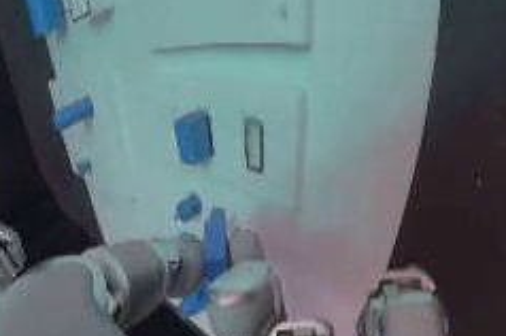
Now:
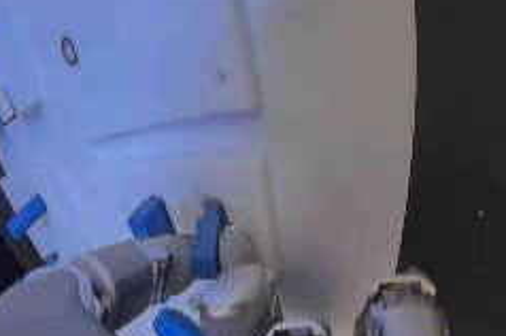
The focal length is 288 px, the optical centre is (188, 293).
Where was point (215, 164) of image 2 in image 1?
[262, 90]
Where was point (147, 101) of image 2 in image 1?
[216, 22]
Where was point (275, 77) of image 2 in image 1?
[324, 28]
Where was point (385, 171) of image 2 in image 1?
[401, 126]
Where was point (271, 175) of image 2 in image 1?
[306, 109]
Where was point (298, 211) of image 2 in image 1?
[324, 146]
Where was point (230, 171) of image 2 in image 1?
[273, 98]
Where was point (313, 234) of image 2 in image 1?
[333, 171]
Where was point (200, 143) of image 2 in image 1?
[253, 69]
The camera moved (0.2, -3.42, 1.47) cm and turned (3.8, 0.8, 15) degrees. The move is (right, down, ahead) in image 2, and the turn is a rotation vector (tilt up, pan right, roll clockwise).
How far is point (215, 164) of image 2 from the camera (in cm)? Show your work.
Same point in image 1: (262, 90)
Lens distortion: too large to triangulate
Depth ≈ 11.6 cm
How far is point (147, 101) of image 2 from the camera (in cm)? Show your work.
Same point in image 1: (216, 22)
Lens distortion: too large to triangulate
Depth ≈ 11.1 cm
